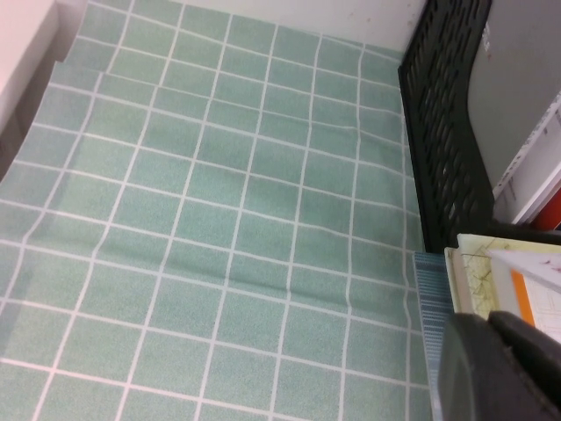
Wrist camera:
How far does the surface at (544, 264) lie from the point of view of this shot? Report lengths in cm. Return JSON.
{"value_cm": 33.1}
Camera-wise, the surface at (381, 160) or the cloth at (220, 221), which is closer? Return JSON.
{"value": "cloth at (220, 221)"}
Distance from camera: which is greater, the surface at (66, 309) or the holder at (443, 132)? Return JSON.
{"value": "holder at (443, 132)"}
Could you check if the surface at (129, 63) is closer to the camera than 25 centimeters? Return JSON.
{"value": false}
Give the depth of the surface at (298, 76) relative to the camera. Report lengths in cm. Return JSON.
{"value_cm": 56.4}
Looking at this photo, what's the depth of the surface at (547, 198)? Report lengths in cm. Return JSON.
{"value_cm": 37.1}
